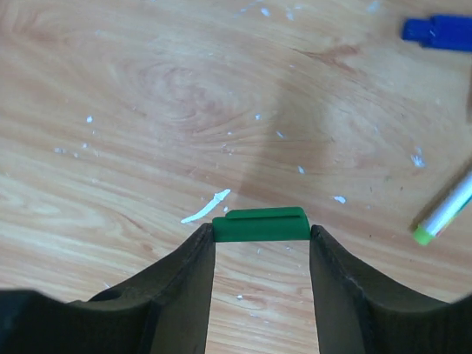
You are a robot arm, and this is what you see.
nearer to end effector the small green pen cap near (x=284, y=223) vs the blue cap near (x=461, y=33): the small green pen cap
